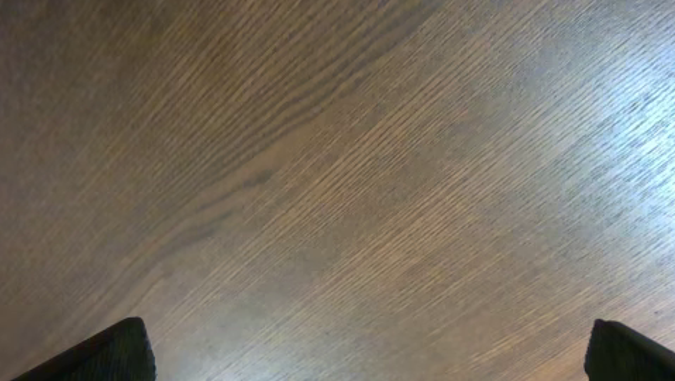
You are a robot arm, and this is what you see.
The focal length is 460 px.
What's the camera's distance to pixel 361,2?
The depth is 0.212 m.

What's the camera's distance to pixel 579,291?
The depth is 0.269 m.

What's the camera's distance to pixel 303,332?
The depth is 0.304 m.

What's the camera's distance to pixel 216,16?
The depth is 0.222 m.

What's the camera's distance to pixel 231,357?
The depth is 0.321 m.

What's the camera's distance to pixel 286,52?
The depth is 0.226 m.

